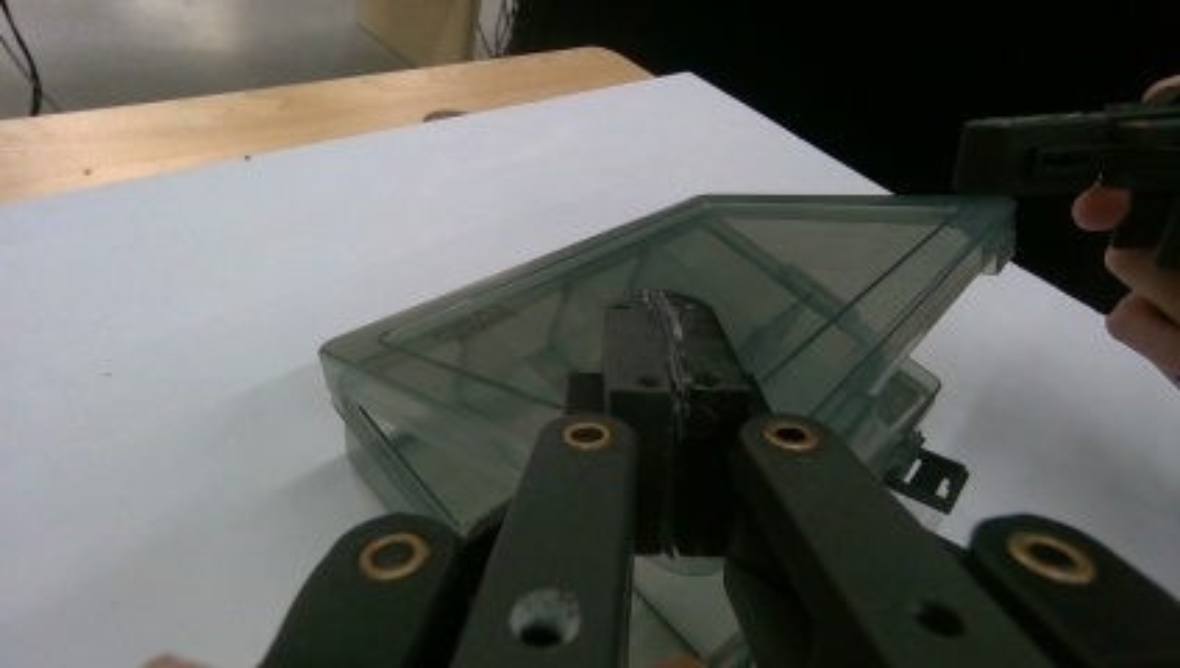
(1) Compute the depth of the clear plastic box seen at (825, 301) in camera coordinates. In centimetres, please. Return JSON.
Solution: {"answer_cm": 17.7}
